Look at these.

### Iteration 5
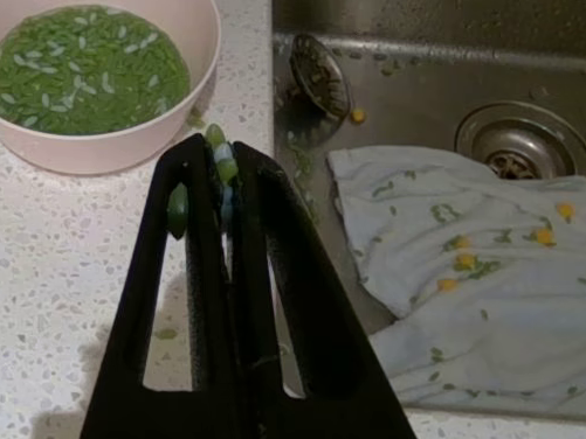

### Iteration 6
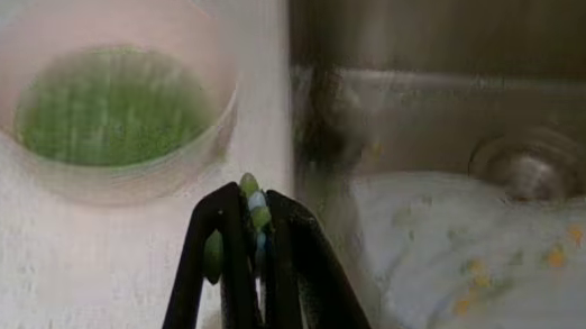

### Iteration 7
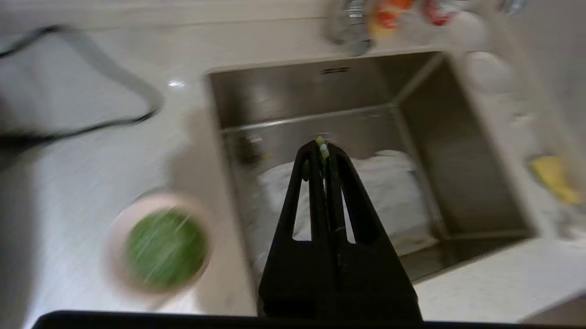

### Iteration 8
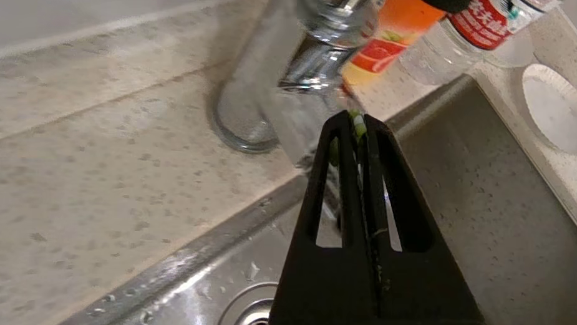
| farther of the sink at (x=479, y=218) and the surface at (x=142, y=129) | the sink at (x=479, y=218) |
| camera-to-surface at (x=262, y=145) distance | 0.28 meters |
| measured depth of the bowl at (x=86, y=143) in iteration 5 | 0.29 meters |
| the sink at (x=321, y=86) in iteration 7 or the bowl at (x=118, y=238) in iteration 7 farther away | the sink |
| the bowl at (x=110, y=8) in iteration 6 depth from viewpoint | 0.38 meters |
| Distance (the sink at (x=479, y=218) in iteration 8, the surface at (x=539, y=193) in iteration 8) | 0.08 meters |
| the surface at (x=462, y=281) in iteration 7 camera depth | 0.45 meters |
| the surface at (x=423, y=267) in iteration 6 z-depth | 0.58 meters |
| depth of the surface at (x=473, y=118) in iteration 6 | 0.69 meters |
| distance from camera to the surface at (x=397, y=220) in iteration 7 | 0.70 meters |
